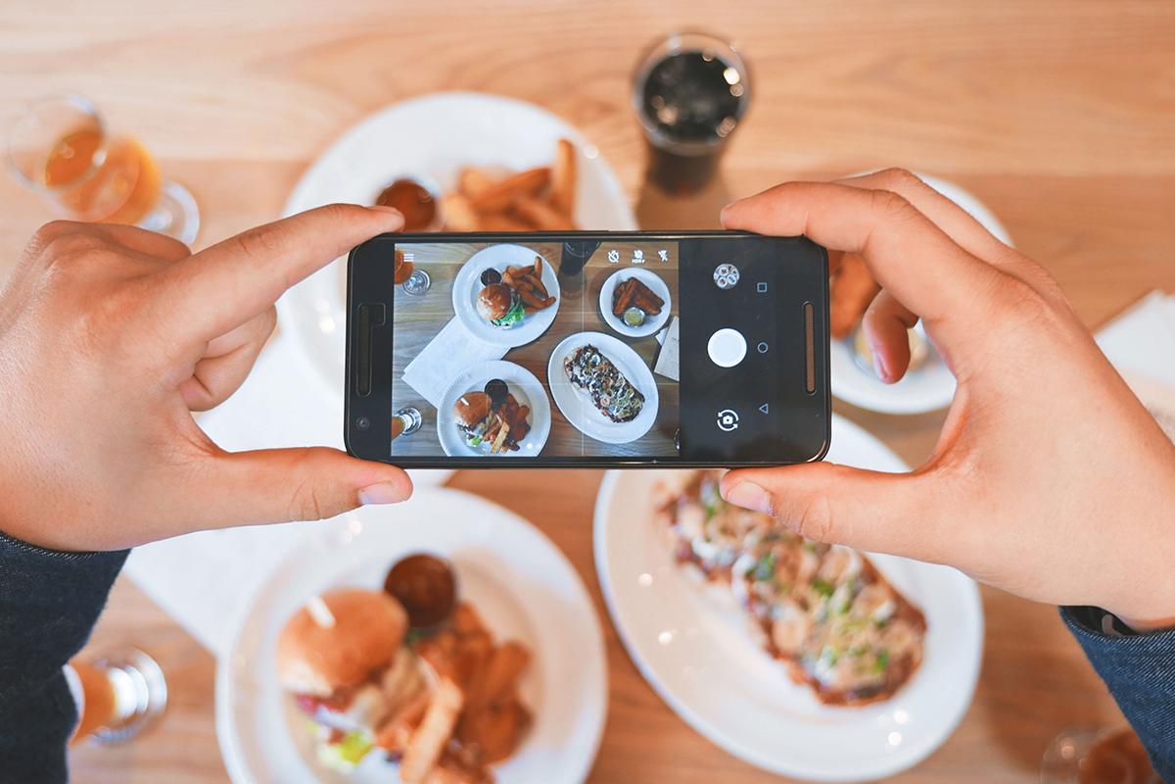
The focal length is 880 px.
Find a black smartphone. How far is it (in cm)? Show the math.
Location: (587, 348)
Opposite edges: (347, 348), (826, 348)
Size in the image = 826 - 347 = 479 px
Real size ≈ 14.6 cm
Distance = focal length × real size / size in the image = 880 × 14.6 / 479 = 26.8 cm
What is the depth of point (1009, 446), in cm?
25.0
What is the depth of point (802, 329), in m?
0.265
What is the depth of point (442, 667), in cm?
34.9
